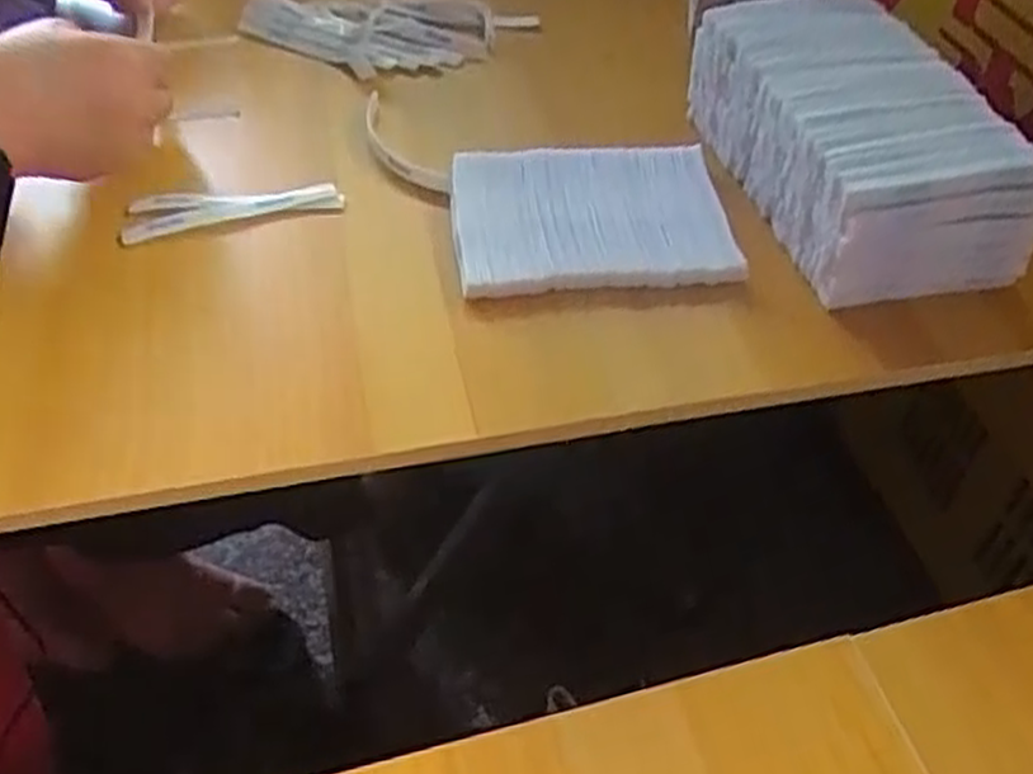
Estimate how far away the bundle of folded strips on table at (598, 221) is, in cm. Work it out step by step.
Edges: (451, 225), (723, 209)
Actual size ≈ 15.9 cm
Size in pixels = √((723 − 451)² + (225 − 209)²) = 272 px
Focal length ≈ 960 px
Distance from the camera = focal length × actual size ÷ size in pixels = 960 × 15.9 ÷ 272 = 56.1 cm
